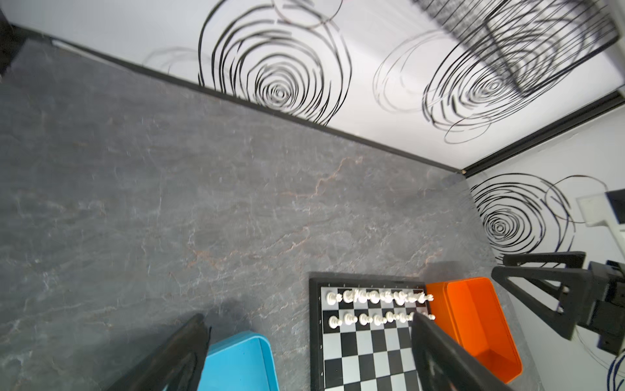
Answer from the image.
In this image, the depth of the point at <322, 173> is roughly 484 millimeters.
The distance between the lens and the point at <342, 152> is 540 millimeters.
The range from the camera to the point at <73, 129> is 303 millimeters.
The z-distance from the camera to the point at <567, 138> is 626 millimeters.
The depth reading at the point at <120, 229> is 287 millimeters.
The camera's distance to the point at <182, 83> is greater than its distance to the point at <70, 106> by 107 millimeters.
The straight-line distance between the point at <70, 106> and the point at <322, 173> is 414 millimeters.
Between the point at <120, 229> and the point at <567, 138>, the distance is 1063 millimeters.
